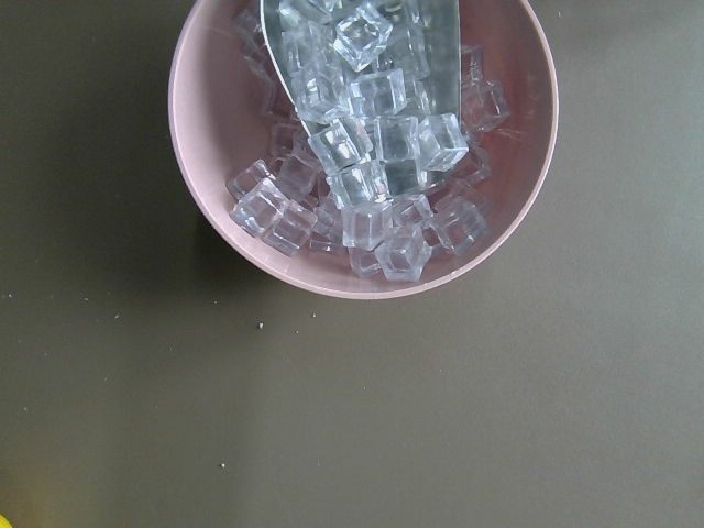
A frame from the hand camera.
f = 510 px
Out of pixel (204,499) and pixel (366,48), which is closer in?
pixel (366,48)
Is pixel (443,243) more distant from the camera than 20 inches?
no
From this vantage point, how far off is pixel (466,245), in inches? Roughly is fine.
11 inches
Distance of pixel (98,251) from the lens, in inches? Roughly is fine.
14 inches
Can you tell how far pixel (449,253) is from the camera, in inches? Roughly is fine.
11 inches
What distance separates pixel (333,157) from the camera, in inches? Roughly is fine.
11 inches
